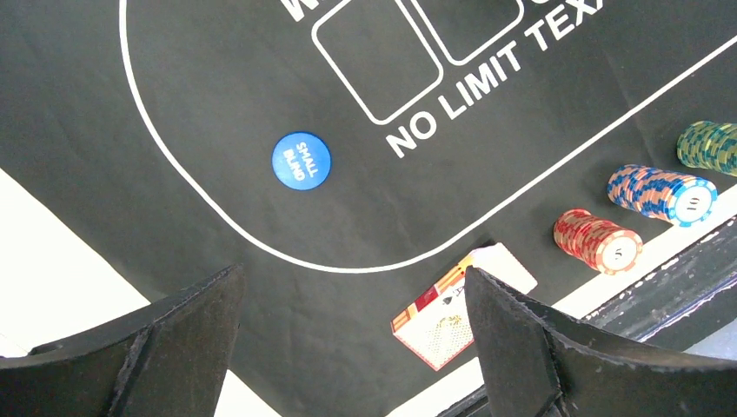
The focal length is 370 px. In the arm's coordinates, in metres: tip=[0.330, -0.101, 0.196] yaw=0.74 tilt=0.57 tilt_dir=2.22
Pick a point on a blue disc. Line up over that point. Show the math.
Blue disc: at (300, 156)
Going straight down, the gripper lands at: (349, 181)
Error right in the image ≈ -0.041 m
Error up in the image ≈ 0.023 m
Image right, in the arm's axes = (cos(yaw), sin(yaw)) = (cos(0.74), sin(0.74)) = (0.738, 0.674)
Image up, in the arm's axes = (-sin(yaw), cos(yaw)) = (-0.674, 0.738)
Move = error right × image right + error up × image up = -0.041 × (0.738, 0.674) + 0.023 × (-0.674, 0.738) = (-0.046, -0.011) m
New position = tip + move = (0.330, -0.101) + (-0.046, -0.011) = (0.284, -0.112) m
Length of the move = √((-0.046)² + (-0.011)²) = 0.047 m
Lined up to begin with (within 0.02 m)? 0.047 ≥ 0.02, so no
